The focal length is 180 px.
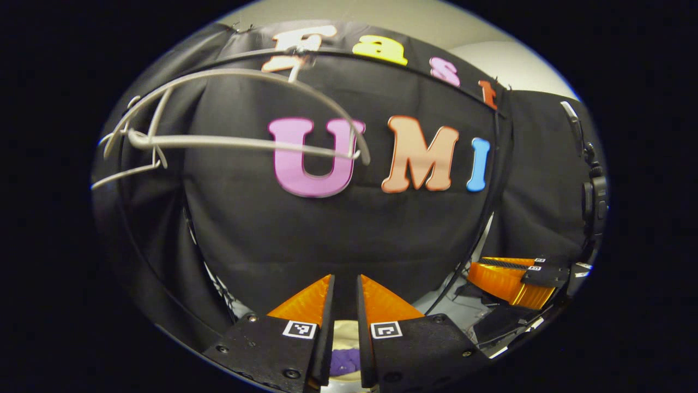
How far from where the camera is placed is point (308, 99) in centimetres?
28.2

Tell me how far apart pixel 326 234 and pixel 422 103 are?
0.40 metres

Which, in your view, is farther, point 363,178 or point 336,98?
point 363,178

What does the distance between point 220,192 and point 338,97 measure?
333mm

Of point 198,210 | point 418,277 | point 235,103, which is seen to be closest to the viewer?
point 235,103

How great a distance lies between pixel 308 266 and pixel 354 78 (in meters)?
0.50

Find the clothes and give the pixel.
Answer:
(344, 359)

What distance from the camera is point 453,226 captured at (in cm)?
46.8

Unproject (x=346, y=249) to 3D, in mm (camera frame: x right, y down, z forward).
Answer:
(-5, 136, 407)

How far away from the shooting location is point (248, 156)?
0.994 feet

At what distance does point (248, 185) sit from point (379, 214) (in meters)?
0.30

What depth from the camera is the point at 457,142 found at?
355 millimetres

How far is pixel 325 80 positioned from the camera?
254 millimetres

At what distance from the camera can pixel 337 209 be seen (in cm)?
37.1

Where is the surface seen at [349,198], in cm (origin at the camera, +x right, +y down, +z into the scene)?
(0.3, -0.3, 36.6)

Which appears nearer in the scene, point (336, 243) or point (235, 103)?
point (235, 103)

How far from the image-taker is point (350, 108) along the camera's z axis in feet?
0.94

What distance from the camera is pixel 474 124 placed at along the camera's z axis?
1.140 ft
